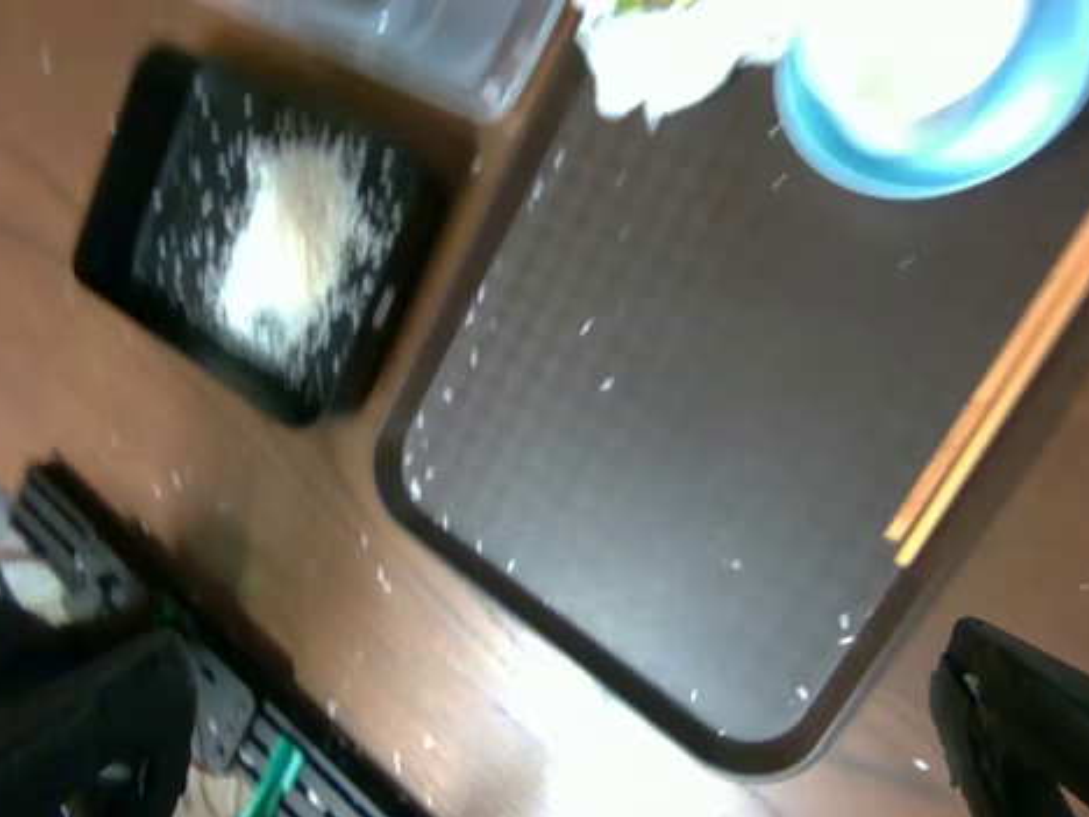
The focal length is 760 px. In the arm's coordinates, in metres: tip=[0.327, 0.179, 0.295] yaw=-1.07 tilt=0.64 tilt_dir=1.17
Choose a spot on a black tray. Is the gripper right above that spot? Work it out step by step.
Black tray: pixel (803, 306)
Spot straight below the gripper: (809, 520)
Error right in the image ≈ -0.001 m
Error up in the image ≈ 0.106 m
Image right, in the arm's axes = (cos(yaw), sin(yaw)) = (cos(-1.07), sin(-1.07)) = (0.480, -0.877)
Image up, in the arm's axes = (-sin(yaw), cos(yaw)) = (0.877, 0.480)
Move = error right × image right + error up × image up = -0.001 × (0.480, -0.877) + 0.106 × (0.877, 0.480) = (0.092, 0.052) m
New position = tip + move = (0.327, 0.179) + (0.092, 0.052) = (0.419, 0.231) m
Length of the move = √(0.092² + 0.052²) = 0.106 m
Lined up (within 0.02 m)? 0.106 ≥ 0.02, so no
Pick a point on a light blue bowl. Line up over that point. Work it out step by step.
Light blue bowl: pixel (1036, 91)
Spot straight below the gripper: (809, 520)
Error right in the image ≈ 0.094 m
Error up in the image ≈ 0.178 m
Image right, in the arm's axes = (cos(yaw), sin(yaw)) = (cos(-1.07), sin(-1.07)) = (0.480, -0.877)
Image up, in the arm's axes = (-sin(yaw), cos(yaw)) = (0.877, 0.480)
Move = error right × image right + error up × image up = 0.094 × (0.480, -0.877) + 0.178 × (0.877, 0.480) = (0.201, 0.003) m
New position = tip + move = (0.327, 0.179) + (0.201, 0.003) = (0.528, 0.182) m
Length of the move = √(0.201² + 0.003²) = 0.201 m
Lined up before the move (within 0.02 m)? 0.201 ≥ 0.02, so no
